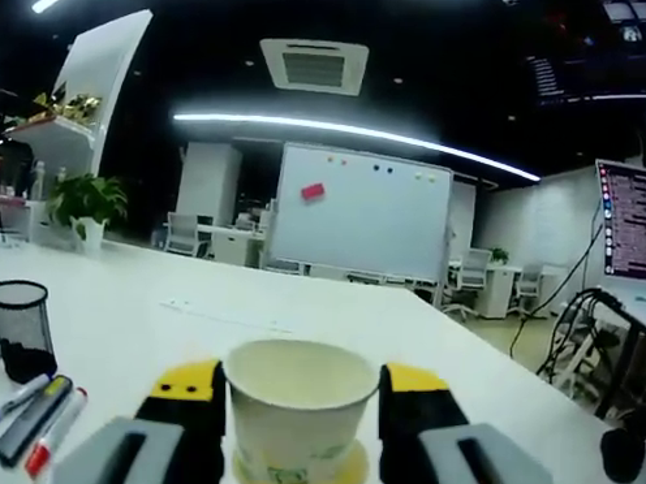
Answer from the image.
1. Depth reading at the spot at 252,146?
Roughly 590 cm.
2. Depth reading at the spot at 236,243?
Roughly 315 cm.
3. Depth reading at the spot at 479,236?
Roughly 597 cm.
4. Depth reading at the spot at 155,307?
Roughly 48 cm.
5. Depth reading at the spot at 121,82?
Roughly 97 cm.
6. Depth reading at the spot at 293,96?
Roughly 328 cm.
